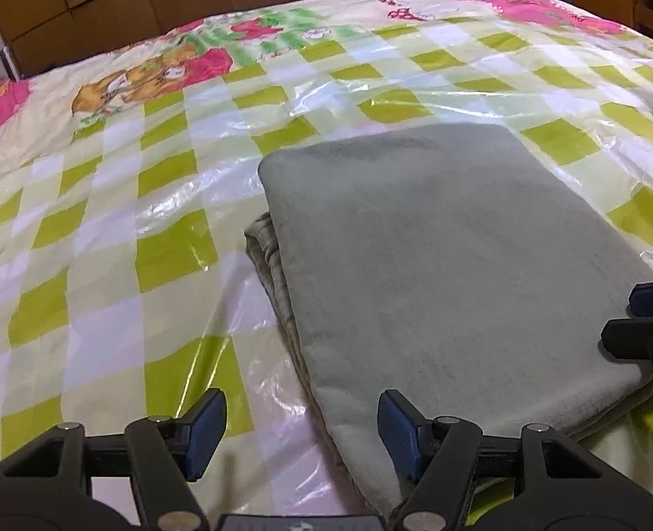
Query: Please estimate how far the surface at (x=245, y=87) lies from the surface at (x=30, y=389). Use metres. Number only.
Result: 0.406
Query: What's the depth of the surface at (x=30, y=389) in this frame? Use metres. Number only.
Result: 0.198
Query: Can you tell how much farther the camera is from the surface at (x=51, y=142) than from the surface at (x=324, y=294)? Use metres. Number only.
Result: 0.342
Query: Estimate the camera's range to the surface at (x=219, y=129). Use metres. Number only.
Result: 0.393
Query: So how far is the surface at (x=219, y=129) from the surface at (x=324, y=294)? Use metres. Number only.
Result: 0.280
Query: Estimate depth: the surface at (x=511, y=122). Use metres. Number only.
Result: 0.342
